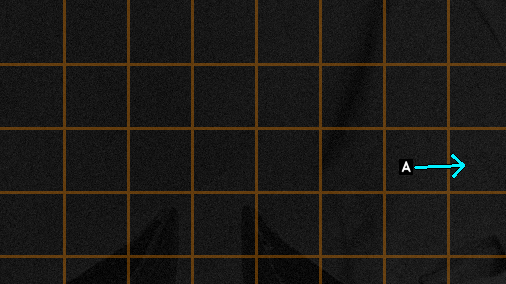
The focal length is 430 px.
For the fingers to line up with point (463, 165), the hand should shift 14.3cm right.
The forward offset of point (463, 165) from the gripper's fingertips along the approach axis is 7.3cm.
